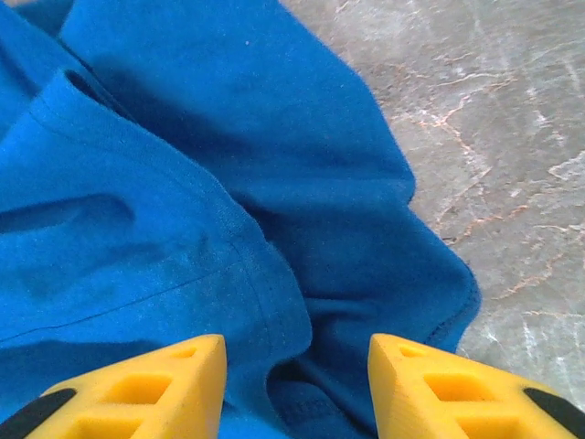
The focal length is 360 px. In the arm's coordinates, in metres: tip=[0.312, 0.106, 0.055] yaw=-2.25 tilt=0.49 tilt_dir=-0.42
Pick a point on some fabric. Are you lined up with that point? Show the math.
Fabric: at (206, 177)
Going straight down, the gripper lands at: (307, 324)
Gap right in the picture ≈ -0.030 m
Gap up in the picture ≈ 0.048 m
Picture right, in the arm's axes = (cos(yaw), sin(yaw)) = (cos(-2.25), sin(-2.25)) = (-0.628, -0.778)
Picture up, in the arm's axes = (-sin(yaw), cos(yaw)) = (0.778, -0.628)
Move = gap right × picture right + gap up × picture up = -0.030 × (-0.628, -0.778) + 0.048 × (0.778, -0.628) = (0.056, -0.007) m
Goal = tip + move = (0.312, 0.106) + (0.056, -0.007) = (0.368, 0.099) m
Distance to move = √(0.056² + (-0.007)²) = 0.056 m
Lined up (within 0.02 m)? 0.056 ≥ 0.02, so no
